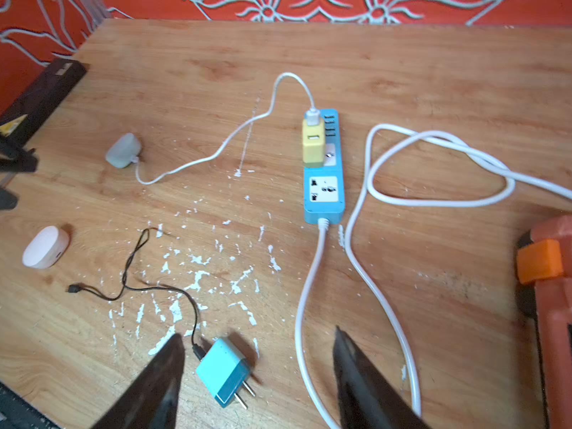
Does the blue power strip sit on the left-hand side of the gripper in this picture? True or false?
False
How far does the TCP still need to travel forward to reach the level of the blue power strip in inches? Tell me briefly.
Approximately 9.0 in.
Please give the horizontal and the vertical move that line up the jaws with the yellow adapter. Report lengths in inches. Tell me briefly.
The move is 2.4 in right and 1.5 in up.
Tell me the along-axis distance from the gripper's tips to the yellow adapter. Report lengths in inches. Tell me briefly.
Roughly 9.1 in ahead of the tips.
